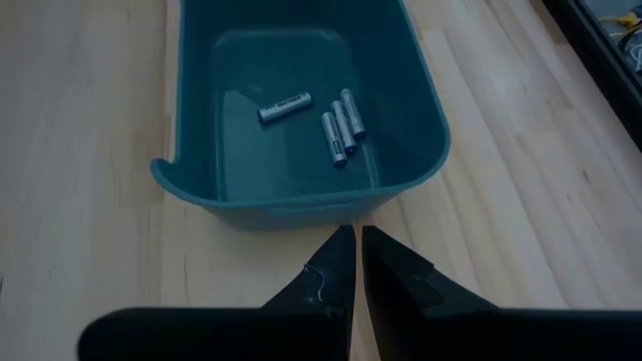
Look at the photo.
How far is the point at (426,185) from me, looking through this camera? About 0.242 m
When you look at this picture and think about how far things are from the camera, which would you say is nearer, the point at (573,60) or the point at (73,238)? The point at (73,238)
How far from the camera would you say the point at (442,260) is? About 0.219 m
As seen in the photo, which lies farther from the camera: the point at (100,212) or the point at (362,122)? The point at (362,122)
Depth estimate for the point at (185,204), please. About 0.217 m
